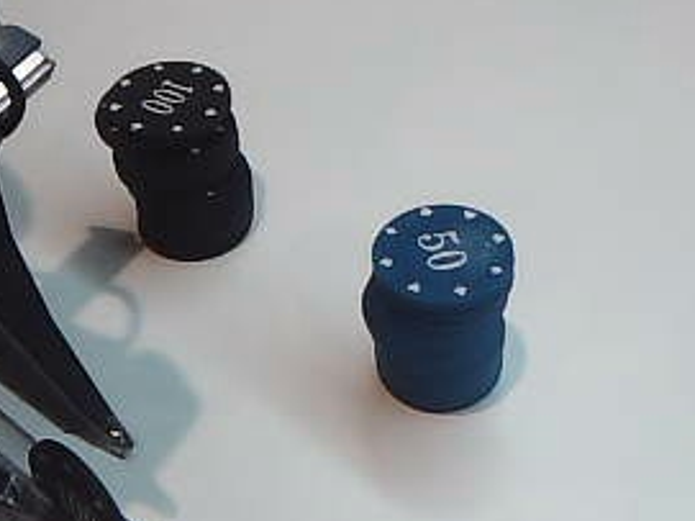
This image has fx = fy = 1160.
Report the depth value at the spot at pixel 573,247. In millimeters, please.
389

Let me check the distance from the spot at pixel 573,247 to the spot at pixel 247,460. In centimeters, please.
13.3

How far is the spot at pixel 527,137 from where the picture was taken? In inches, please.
17.1

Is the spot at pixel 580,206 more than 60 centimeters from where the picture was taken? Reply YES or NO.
NO

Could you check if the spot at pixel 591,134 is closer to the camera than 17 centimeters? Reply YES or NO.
NO

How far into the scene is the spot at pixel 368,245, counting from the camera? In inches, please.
15.6

